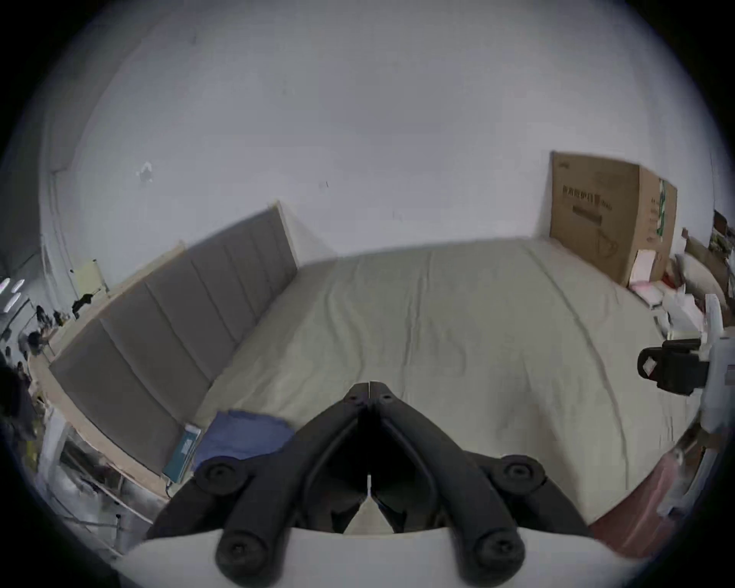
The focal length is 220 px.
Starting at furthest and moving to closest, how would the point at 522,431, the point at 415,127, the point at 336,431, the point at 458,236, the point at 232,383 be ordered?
the point at 458,236
the point at 415,127
the point at 232,383
the point at 522,431
the point at 336,431

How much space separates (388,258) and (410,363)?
24.99 inches

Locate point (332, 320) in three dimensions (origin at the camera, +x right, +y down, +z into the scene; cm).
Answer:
(-10.8, 7.8, 66.6)

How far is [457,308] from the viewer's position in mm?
596

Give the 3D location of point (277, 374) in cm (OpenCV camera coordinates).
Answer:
(-22.8, 20.3, 49.9)

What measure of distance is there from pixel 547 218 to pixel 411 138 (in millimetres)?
886

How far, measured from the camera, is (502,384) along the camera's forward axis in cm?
35.9

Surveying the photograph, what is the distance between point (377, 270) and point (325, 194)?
19.03 inches

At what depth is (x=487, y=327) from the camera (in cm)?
50.6

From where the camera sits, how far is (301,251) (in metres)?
1.181

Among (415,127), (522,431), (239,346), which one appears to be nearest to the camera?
(522,431)

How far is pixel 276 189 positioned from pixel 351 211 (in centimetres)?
42.2

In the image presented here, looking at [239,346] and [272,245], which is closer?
[239,346]

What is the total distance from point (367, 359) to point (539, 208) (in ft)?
4.011

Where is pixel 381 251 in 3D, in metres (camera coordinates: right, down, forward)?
(0.070, -0.227, 1.119)

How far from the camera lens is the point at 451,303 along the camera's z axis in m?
0.623

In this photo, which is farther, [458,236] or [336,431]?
[458,236]

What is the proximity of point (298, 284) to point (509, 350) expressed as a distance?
85.5cm

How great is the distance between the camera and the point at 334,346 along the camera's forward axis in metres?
0.562

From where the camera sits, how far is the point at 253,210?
1068 mm

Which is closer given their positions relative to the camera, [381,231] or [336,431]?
[336,431]

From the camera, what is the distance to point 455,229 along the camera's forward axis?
1042mm

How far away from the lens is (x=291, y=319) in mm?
709
